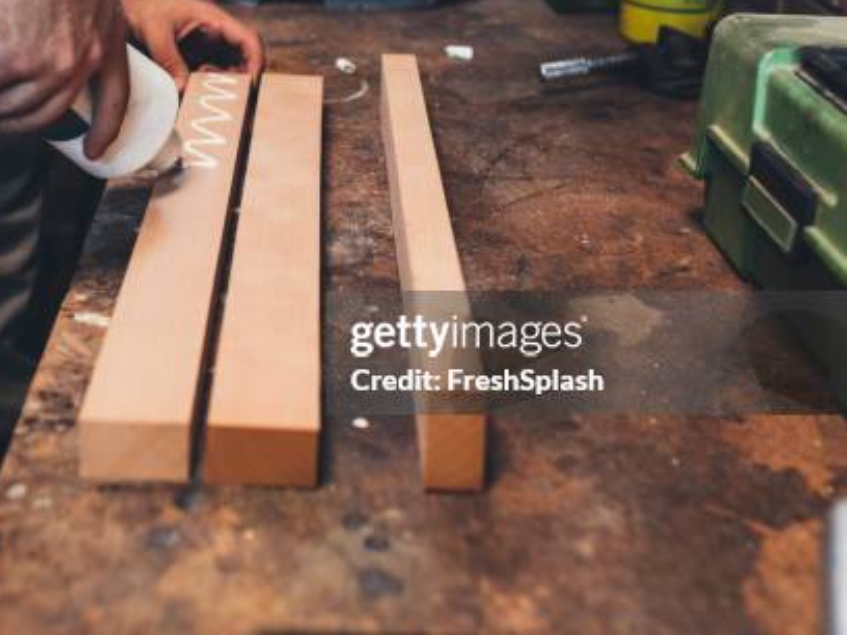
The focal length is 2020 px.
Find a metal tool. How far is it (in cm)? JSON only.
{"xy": [642, 63], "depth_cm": 164.6}
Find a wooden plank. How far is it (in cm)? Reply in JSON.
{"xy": [426, 264], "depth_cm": 116.9}
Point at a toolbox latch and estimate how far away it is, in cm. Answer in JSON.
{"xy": [777, 196], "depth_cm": 118.7}
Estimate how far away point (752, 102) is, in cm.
123.9
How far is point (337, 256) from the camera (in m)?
1.287
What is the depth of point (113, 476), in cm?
105.5
